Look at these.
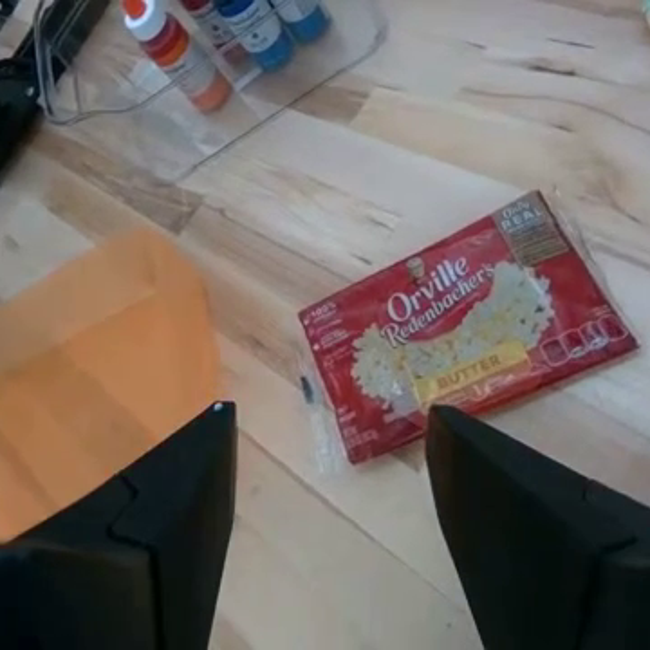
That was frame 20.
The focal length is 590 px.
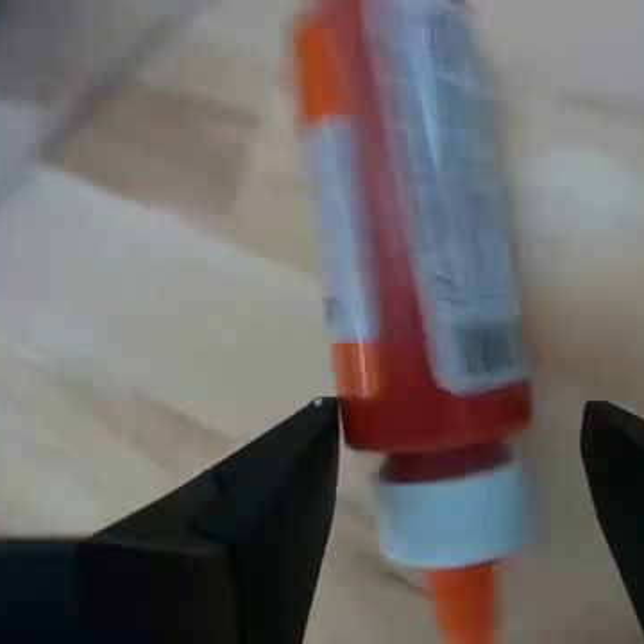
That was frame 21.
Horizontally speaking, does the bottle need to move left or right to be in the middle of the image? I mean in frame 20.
right
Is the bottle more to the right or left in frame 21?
right
